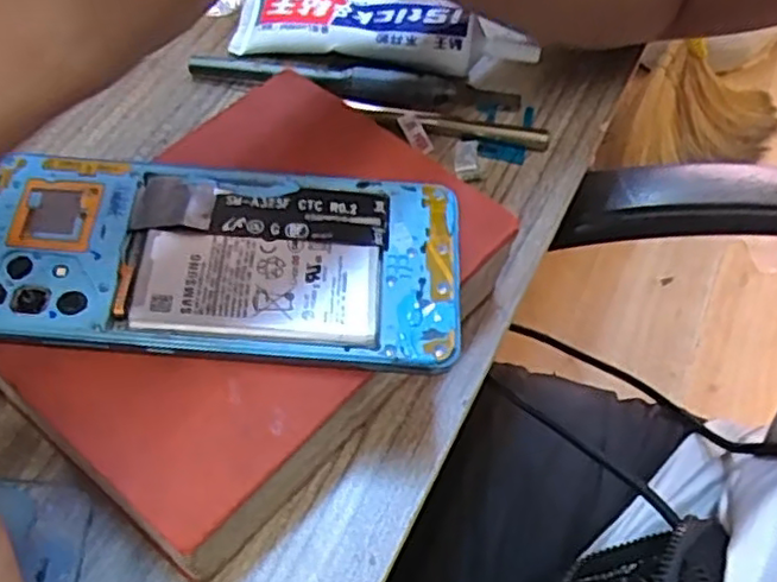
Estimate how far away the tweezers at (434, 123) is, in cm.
32.9
